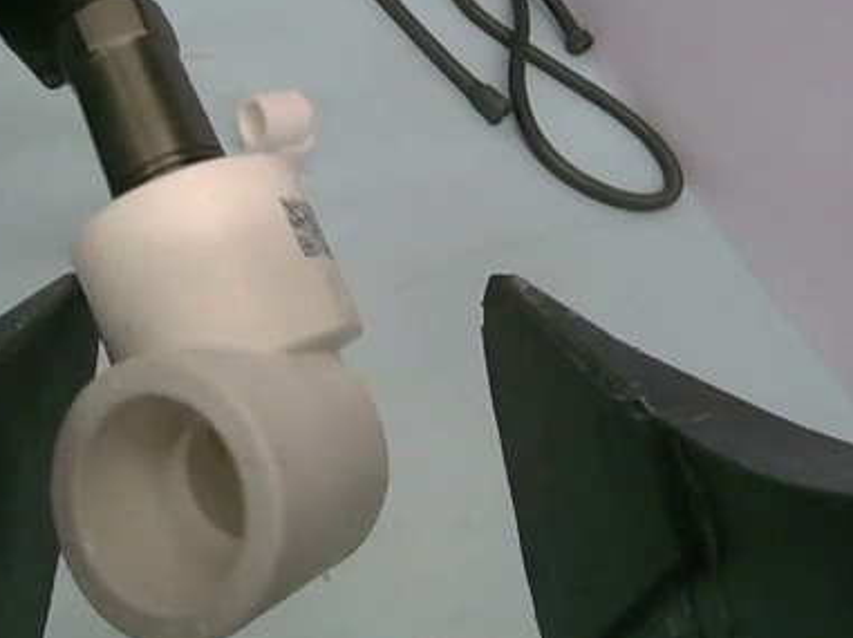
depth of the white elbow fitting at (175, 455): 4 in
